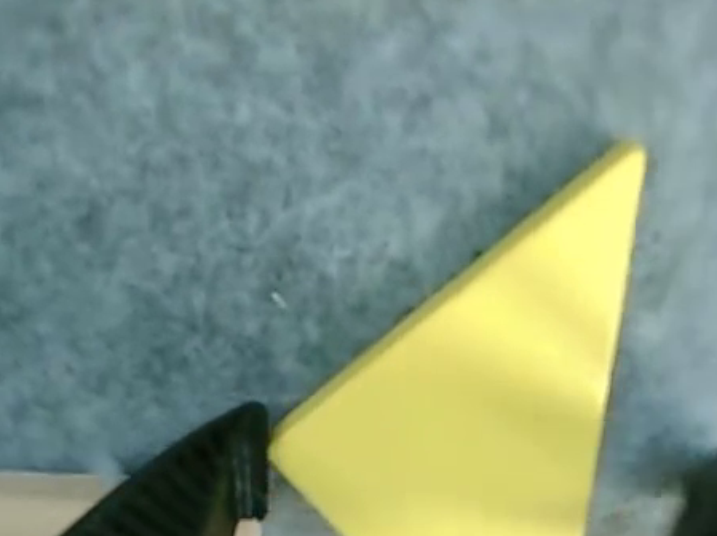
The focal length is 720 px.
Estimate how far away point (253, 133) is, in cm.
10.8
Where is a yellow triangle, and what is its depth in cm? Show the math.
Position in the image: (447, 452)
Edge pixels: (343, 374), (602, 418)
Span in pixels = √((602 − 343)² + (418 − 374)²) = 263 px
Actual span ≈ 4.0 cm
Distance = focal length × actual span / span in pixels = 720 × 4.0 / 263 = 11.0 cm
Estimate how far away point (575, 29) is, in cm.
10.1
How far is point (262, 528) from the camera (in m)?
0.13
